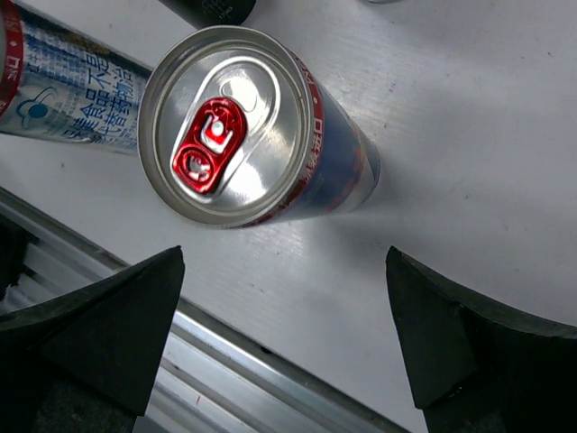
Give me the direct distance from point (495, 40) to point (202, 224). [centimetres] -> Best guess: 18.5 centimetres.
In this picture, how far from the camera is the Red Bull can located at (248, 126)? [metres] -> 0.089 metres from the camera.
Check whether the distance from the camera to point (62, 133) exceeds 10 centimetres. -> Yes.
